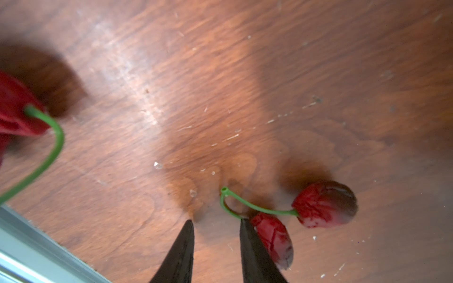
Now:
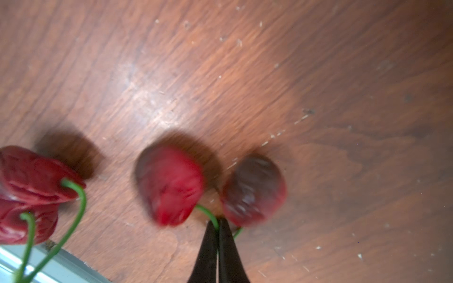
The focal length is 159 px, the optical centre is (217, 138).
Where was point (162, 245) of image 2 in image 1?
[135, 210]
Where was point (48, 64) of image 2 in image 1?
out of view
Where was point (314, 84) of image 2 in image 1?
[330, 74]
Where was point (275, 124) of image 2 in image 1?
[286, 104]
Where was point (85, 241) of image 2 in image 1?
[36, 195]
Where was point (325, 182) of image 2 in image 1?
[310, 169]
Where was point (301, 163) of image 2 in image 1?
[296, 148]
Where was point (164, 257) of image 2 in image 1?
[134, 223]
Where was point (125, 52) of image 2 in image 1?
out of view
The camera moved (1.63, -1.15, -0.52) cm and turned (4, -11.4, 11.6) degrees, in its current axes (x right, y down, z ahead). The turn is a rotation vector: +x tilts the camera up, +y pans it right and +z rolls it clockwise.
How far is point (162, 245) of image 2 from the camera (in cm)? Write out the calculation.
Match in image 1: (135, 210)
Lens distortion: small, but non-square pixels can throw off triangulation
Estimated depth ≈ 10.4 cm
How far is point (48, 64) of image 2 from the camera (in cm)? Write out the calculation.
Match in image 1: out of view, so can't triangulate
Estimated depth ≈ 6.8 cm
